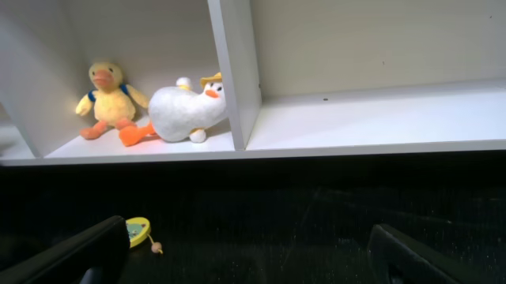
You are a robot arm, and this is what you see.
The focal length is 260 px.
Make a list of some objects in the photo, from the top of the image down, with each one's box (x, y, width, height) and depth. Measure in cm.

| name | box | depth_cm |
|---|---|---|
| yellow duck plush toy | [76, 62, 73, 78] | 43.3 |
| white duck plush toy | [119, 73, 107, 74] | 33.6 |

